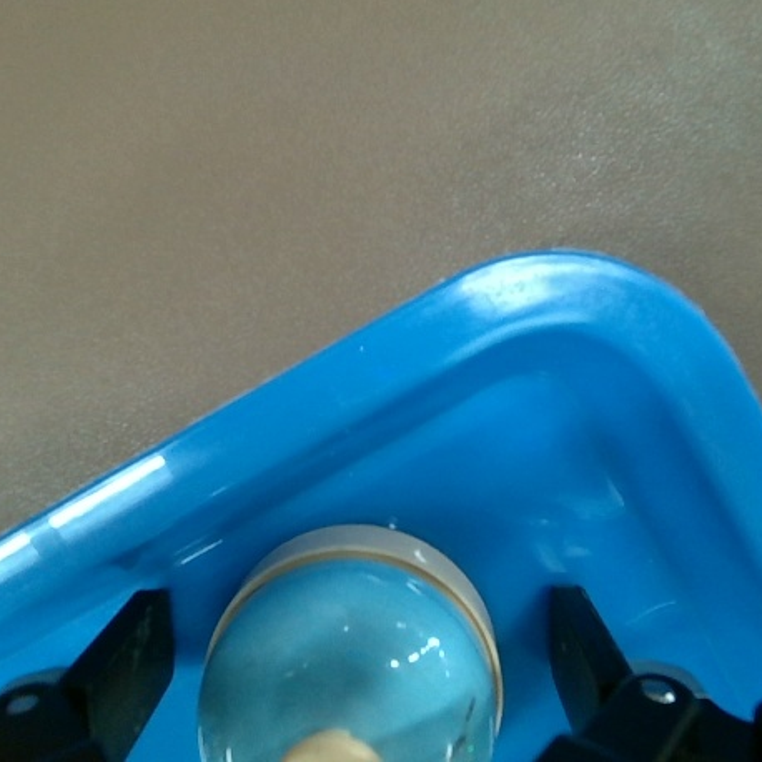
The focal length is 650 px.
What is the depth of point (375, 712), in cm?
11.0
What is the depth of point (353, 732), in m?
0.108
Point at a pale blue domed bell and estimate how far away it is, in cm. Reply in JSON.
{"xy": [368, 613], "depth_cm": 11.6}
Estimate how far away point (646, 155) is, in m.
0.143
